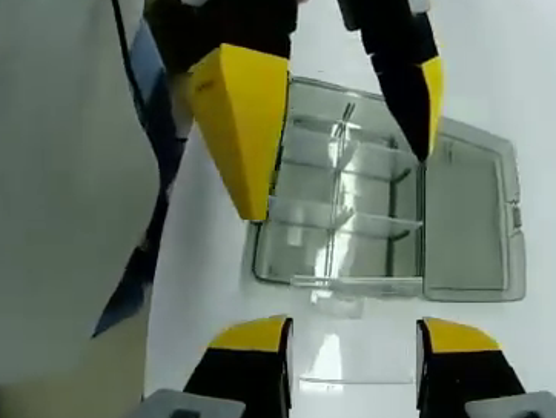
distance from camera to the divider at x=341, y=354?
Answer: about 23 centimetres
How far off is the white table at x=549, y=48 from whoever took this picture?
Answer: about 38 centimetres
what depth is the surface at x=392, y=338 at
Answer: about 24 centimetres
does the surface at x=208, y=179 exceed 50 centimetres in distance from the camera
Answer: no
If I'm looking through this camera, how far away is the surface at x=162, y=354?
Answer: about 23 centimetres
